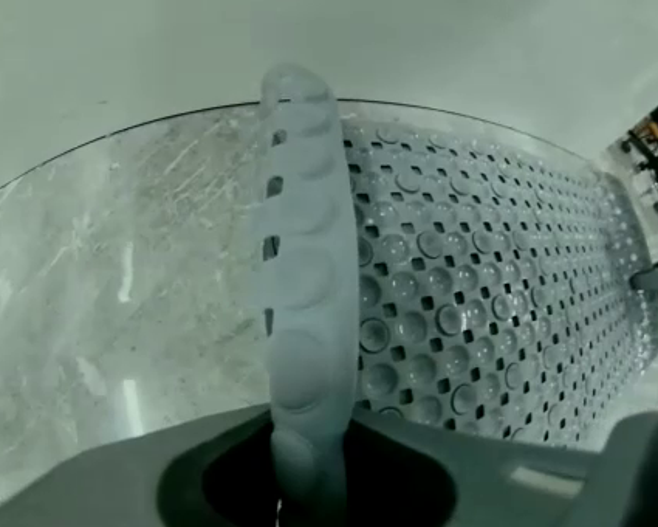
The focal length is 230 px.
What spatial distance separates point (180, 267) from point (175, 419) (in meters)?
0.095

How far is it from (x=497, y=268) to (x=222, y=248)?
7.84 inches

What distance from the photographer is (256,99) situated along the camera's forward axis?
0.631 ft

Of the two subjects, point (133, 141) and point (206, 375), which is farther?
point (133, 141)

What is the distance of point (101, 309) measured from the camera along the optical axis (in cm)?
11.2

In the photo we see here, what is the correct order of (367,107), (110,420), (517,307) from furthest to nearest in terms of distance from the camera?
(367,107) > (517,307) > (110,420)

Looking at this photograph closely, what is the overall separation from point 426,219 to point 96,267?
0.782 feet

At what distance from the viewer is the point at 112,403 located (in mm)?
94

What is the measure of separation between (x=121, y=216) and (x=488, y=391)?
0.296 metres

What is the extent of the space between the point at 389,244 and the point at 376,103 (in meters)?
0.169

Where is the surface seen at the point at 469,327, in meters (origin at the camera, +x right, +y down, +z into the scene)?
(0.096, 0.041, 0.145)

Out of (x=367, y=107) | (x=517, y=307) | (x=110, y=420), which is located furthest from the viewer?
(x=367, y=107)

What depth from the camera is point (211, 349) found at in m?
0.120

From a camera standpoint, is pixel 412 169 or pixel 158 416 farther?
pixel 412 169

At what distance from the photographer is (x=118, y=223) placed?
0.134 metres

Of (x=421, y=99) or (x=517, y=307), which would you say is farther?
(x=421, y=99)

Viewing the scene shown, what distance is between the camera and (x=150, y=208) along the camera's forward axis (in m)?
0.143

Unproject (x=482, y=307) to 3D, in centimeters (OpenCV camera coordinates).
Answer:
(10.8, 2.9, 15.0)

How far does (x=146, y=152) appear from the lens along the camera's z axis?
159 millimetres

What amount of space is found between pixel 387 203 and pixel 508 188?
6.12 inches

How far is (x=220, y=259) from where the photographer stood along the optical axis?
140 millimetres

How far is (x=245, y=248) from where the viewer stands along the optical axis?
0.476 feet

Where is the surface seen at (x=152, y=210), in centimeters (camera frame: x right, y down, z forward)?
(-12.7, -4.3, 14.3)
